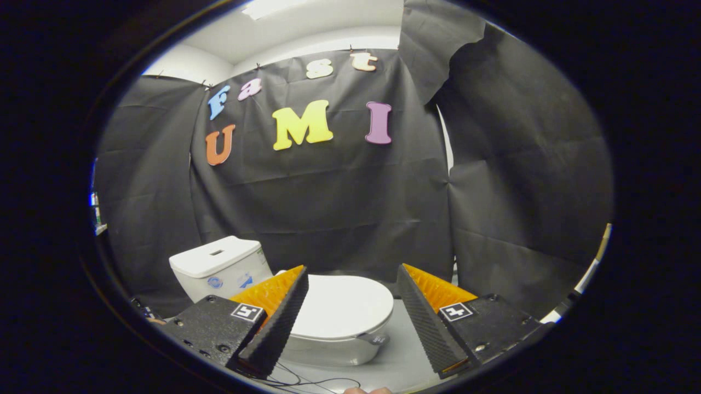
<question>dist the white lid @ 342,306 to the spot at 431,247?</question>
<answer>73.3cm</answer>
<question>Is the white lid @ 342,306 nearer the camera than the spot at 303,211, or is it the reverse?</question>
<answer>the white lid @ 342,306</answer>
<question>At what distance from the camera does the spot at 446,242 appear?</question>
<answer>91.0cm</answer>
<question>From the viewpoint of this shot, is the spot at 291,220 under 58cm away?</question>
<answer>nope</answer>
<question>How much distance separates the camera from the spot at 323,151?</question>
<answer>100.7cm</answer>
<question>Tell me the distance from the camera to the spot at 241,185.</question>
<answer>109.0cm</answer>
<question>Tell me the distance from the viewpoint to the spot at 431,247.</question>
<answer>96.3cm</answer>
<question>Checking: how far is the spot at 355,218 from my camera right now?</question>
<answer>109.0cm</answer>
